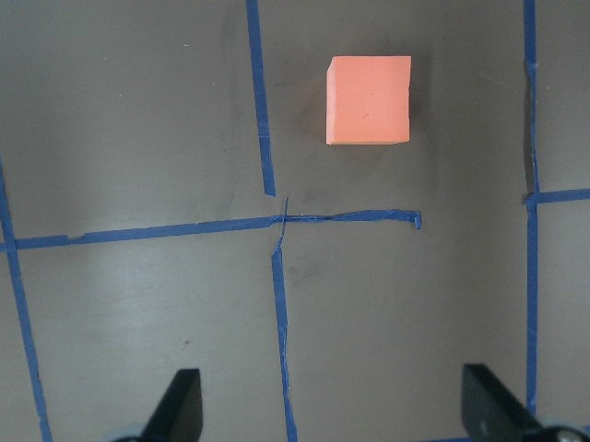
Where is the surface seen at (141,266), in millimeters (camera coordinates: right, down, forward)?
(-144, 41, 400)

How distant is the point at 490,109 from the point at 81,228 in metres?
0.386

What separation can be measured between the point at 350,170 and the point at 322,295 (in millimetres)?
120

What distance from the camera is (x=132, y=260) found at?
0.399 m

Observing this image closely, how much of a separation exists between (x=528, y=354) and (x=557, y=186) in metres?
0.165

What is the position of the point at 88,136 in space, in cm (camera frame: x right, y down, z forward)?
(-18.6, -7.7, 38.1)

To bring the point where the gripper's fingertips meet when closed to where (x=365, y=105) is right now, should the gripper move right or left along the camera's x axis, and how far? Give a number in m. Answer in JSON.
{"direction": "right", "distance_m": 0.040}

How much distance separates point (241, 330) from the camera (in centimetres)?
41.0

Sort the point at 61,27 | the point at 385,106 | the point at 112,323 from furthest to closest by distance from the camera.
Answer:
the point at 112,323, the point at 61,27, the point at 385,106

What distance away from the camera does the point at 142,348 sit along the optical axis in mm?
412

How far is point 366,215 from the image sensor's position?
1.292ft

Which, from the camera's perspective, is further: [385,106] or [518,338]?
[518,338]

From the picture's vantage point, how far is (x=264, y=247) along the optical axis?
15.66 inches

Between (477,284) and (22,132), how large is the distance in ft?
1.439

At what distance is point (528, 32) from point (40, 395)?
566mm

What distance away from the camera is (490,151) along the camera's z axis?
1.262ft

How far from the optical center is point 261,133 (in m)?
0.382

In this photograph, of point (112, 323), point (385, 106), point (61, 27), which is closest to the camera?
point (385, 106)

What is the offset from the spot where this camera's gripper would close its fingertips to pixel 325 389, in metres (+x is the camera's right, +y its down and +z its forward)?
(0.017, 0.107, 0.260)

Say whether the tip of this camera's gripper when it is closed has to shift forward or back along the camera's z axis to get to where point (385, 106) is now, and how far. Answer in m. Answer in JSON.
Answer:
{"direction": "forward", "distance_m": 0.161}

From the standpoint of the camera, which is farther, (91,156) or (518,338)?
(518,338)

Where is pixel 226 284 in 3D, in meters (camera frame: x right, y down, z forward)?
(-0.066, 0.058, 0.403)

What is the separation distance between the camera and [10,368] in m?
0.415

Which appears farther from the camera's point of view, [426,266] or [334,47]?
[426,266]

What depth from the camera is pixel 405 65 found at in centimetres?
31.8

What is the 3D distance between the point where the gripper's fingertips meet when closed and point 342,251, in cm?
24.2

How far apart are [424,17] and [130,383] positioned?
43.4 cm
